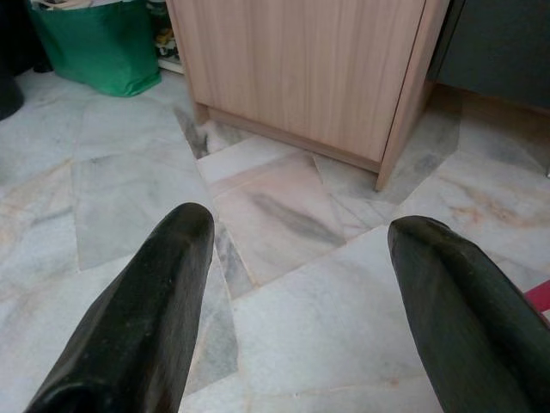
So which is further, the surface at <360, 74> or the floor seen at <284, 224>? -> floor seen at <284, 224>
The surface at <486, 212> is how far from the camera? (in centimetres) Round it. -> 82
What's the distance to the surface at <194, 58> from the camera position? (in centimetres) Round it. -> 86
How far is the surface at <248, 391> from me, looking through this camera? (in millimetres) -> 580
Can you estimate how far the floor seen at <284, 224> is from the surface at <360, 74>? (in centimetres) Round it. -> 35
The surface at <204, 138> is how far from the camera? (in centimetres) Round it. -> 100
